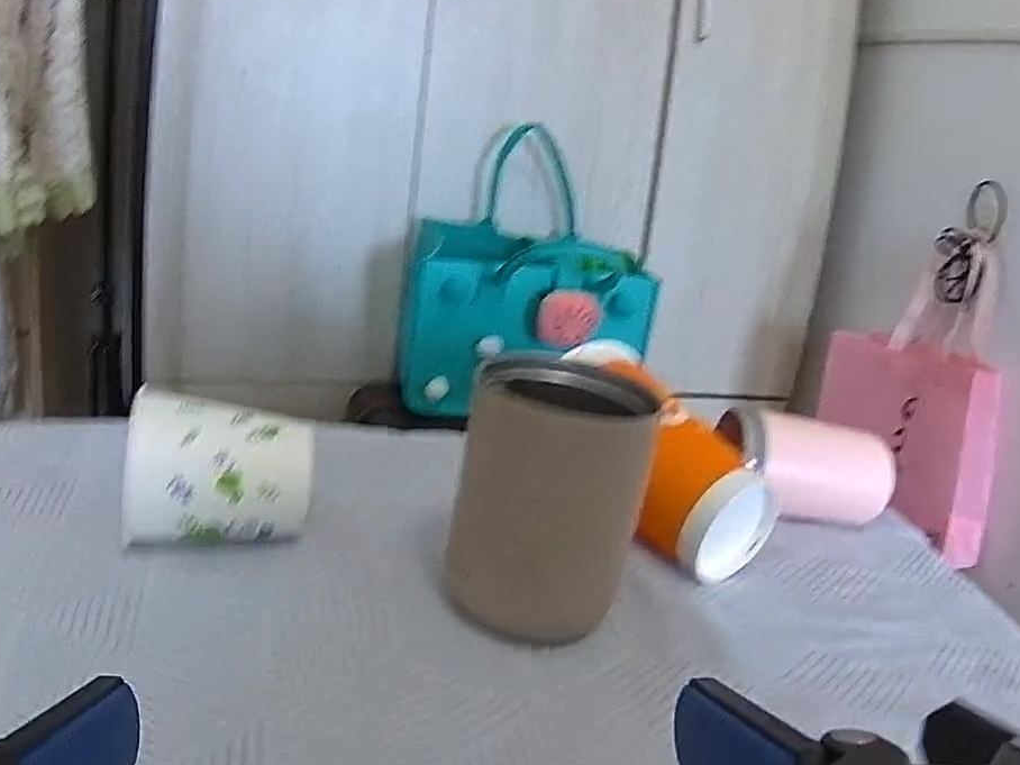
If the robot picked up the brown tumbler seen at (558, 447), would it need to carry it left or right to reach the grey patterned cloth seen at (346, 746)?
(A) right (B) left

B

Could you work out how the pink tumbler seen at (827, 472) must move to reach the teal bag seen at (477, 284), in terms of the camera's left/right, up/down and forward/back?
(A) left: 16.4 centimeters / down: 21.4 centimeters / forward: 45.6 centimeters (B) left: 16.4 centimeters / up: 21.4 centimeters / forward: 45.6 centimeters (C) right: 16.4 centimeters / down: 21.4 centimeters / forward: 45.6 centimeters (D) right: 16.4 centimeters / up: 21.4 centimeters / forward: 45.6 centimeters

B

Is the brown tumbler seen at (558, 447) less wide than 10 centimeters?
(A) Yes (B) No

A

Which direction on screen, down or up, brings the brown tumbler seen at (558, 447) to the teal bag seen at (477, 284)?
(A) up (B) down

A

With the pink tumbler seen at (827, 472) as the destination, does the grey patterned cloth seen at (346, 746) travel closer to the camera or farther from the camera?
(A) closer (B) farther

B

